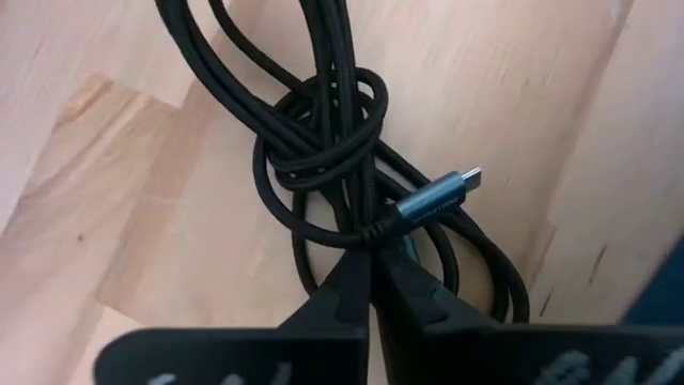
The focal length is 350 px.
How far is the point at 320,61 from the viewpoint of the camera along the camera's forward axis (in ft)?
0.348

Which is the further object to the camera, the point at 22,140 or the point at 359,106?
the point at 22,140

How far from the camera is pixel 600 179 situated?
11.6cm

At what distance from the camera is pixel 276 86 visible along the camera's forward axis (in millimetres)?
128

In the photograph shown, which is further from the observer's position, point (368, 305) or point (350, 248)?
point (350, 248)

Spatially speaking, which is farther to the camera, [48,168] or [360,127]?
[48,168]

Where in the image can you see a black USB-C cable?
(320, 139)

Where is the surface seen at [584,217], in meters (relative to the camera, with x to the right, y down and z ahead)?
(0.082, 0.008, 0.116)

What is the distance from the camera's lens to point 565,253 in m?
0.115

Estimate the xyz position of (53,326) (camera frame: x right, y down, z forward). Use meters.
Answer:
(-0.106, 0.049, 0.128)

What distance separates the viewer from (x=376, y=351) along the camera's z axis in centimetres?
11.6

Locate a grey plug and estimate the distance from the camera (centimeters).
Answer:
(437, 200), 10.1 centimeters

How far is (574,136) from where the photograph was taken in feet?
0.387

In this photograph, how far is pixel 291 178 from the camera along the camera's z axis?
108 millimetres

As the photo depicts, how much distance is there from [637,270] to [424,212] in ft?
0.251

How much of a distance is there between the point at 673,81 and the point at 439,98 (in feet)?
0.256

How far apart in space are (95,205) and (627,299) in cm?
19.0

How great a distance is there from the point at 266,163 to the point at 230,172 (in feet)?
0.072

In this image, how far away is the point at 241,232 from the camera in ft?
0.409
